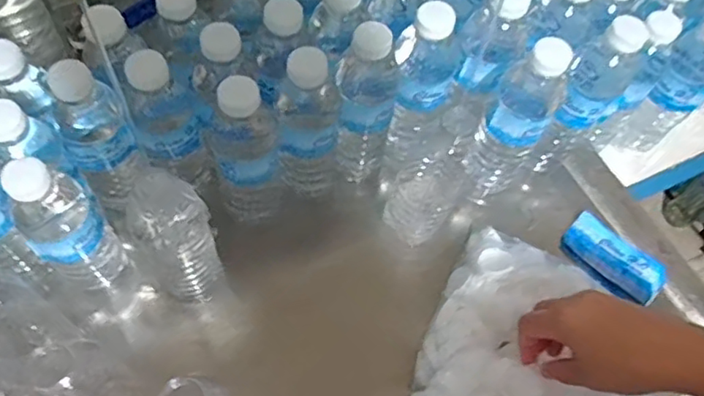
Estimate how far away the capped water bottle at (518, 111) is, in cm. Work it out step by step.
Edges: (560, 38), (471, 203)
True span ≈ 17.2 cm
Span in the image = √((560 - 471)² + (203 - 38)²) = 187 px
Focal length ≈ 580 px
Depth = focal length · true span / span in the image = 580 · 17.2 / 187 = 53.3 cm
